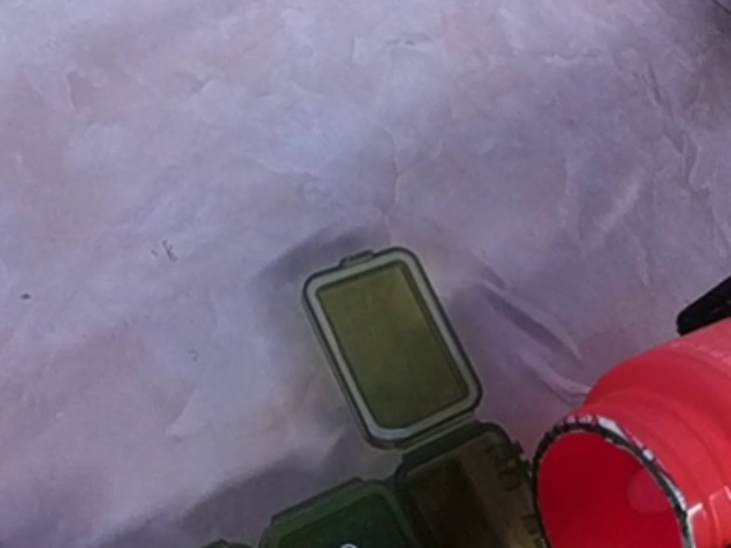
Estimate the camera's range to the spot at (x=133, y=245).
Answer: Around 155 mm.
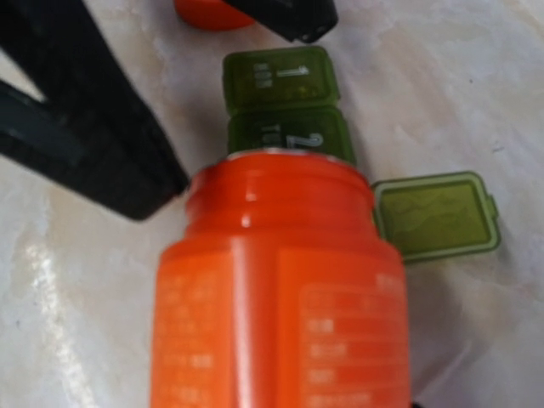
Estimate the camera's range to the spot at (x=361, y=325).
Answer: Around 66 mm.
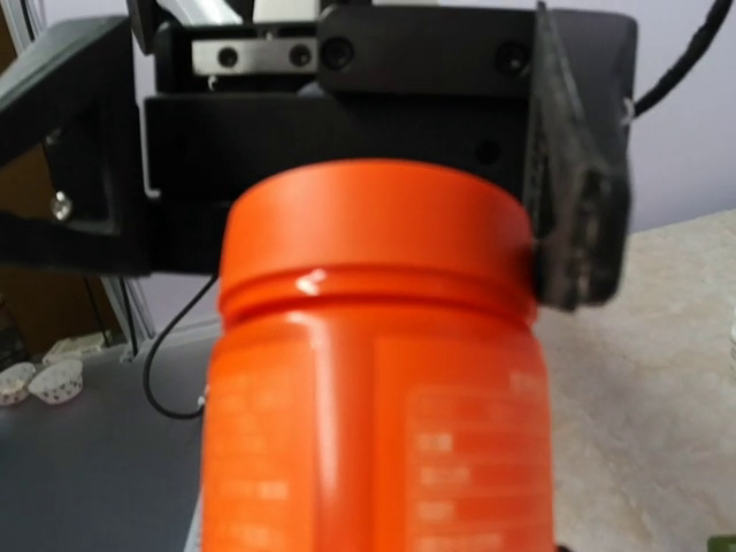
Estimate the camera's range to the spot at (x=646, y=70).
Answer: Around 702 mm.
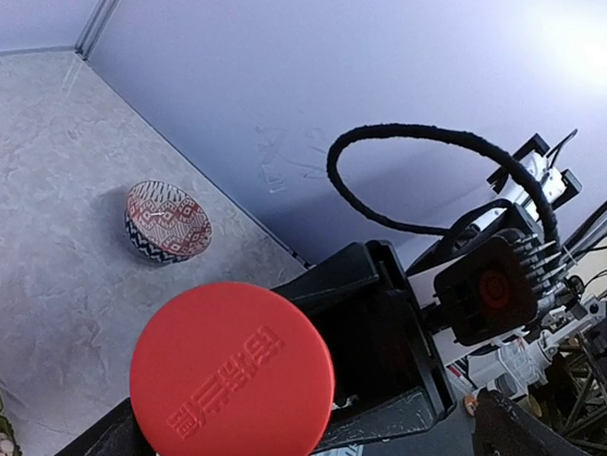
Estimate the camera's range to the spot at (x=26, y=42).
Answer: Around 538 mm.
